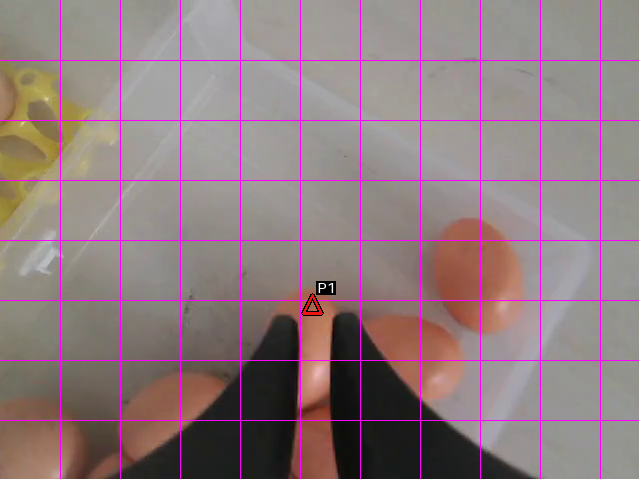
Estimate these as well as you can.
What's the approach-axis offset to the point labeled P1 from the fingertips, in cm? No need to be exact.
12
